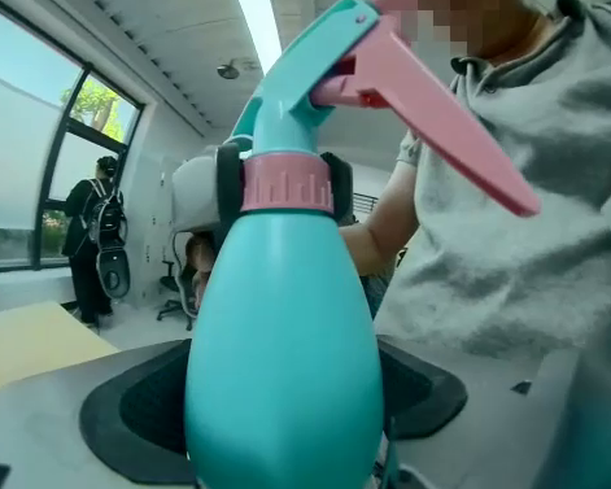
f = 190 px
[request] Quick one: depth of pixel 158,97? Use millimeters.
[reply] approx. 1760 mm
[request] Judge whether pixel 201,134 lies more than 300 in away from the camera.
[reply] no
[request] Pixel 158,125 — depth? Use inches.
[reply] approx. 76.7 in
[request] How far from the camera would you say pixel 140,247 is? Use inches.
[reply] approx. 70.9 in
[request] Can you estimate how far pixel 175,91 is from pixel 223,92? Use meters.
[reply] approx. 0.707 m
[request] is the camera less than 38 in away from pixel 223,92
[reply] no
